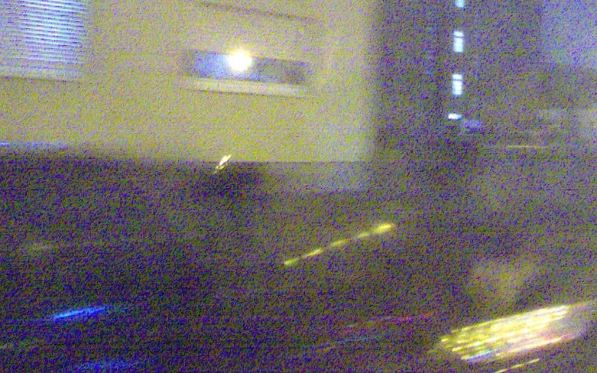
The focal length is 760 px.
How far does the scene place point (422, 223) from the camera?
457 cm

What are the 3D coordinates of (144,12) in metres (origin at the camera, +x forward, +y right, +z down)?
(11.50, -2.36, -2.56)

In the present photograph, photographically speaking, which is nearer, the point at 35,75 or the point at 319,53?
the point at 35,75

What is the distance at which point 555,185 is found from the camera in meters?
5.64

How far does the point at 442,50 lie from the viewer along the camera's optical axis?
218 feet

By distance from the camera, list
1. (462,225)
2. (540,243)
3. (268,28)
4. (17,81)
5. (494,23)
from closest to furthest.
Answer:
(462,225), (540,243), (17,81), (268,28), (494,23)

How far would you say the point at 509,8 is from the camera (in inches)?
2821

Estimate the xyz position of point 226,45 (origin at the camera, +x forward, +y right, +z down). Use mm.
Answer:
(12553, -1204, -2265)

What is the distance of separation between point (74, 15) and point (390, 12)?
54.5 meters

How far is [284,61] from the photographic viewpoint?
13361mm

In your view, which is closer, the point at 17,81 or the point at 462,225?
the point at 462,225

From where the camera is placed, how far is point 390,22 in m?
63.2

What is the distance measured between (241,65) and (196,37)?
1.17 m

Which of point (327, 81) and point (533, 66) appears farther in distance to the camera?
point (533, 66)

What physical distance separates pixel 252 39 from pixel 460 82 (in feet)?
189

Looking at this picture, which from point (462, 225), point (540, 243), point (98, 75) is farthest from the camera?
point (98, 75)

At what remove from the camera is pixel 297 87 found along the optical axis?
44.4 ft

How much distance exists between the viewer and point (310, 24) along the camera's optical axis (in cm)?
1356

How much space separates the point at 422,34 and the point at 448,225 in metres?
63.3

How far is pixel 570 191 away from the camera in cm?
552

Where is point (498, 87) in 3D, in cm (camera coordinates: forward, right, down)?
(7140, 1892, -906)

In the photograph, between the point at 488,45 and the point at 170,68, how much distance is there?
62.7 meters

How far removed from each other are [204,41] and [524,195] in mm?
7742
